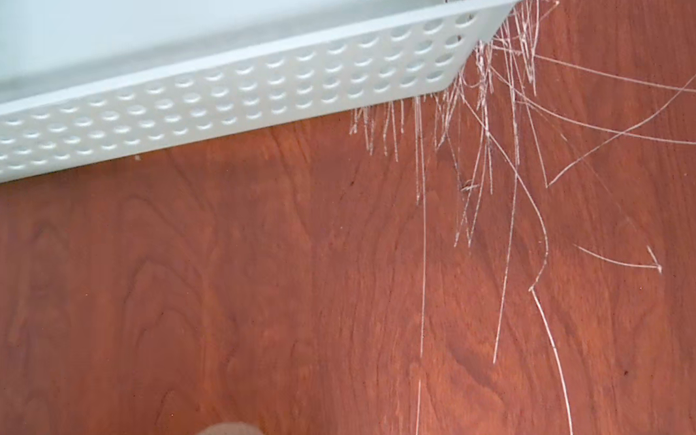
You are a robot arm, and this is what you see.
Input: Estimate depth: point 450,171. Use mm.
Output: Approximately 287 millimeters.
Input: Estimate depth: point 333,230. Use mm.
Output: Approximately 271 millimeters.
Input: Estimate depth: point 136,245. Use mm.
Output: Approximately 259 millimeters.
